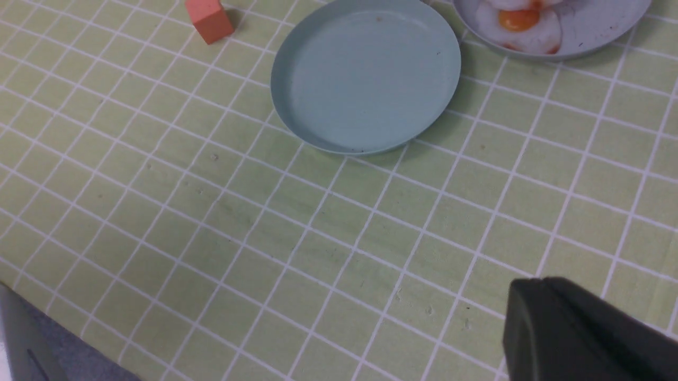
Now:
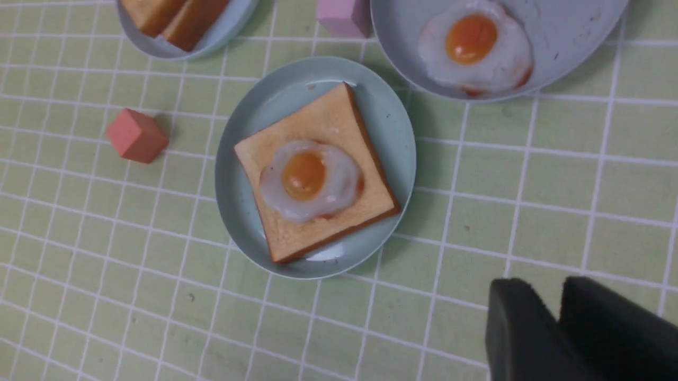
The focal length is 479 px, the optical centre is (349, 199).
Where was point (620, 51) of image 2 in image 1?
[628, 49]
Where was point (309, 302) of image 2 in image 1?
[327, 180]
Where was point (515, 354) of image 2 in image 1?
on the gripper
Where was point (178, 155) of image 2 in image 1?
[239, 44]
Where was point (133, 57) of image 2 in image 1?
out of view
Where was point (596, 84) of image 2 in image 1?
[606, 67]
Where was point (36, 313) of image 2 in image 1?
[42, 143]
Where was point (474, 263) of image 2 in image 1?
[482, 174]
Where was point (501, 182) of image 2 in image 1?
[518, 119]
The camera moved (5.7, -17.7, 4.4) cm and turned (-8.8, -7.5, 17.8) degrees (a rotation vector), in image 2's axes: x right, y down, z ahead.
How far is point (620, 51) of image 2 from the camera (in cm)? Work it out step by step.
Match in image 1: (628, 49)
Lens distortion: small
Without the rotation = (628, 49) rotated by (8.8, 7.5, -17.8) degrees = (662, -159)
Disparity in y = -159 - 51 = -210 px
Pixels from centre = -159 - 199 = -358 px
Depth = (focal length × move down - pixels from centre × move ahead) / disparity = (479 × (-17.7) - (-358) × 4.4) / (-210) = (-8478.3 - (-1575.2)) / (-210) = -6903.1 / (-210) = 32.9 cm
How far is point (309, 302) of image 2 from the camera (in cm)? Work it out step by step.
Match in image 1: (327, 180)
Lens distortion: small
Without the rotation = (327, 180) rotated by (8.8, 7.5, -17.8) degrees = (373, 104)
Disparity in y = 104 - 302 = -198 px
Pixels from centre = 104 - 199 = -95 px
Depth = (focal length × move down - pixels from centre × move ahead) / disparity = (479 × (-17.7) - (-95) × 4.4) / (-198) = (-8478.3 - (-418)) / (-198) = -8060.3 / (-198) = 40.7 cm
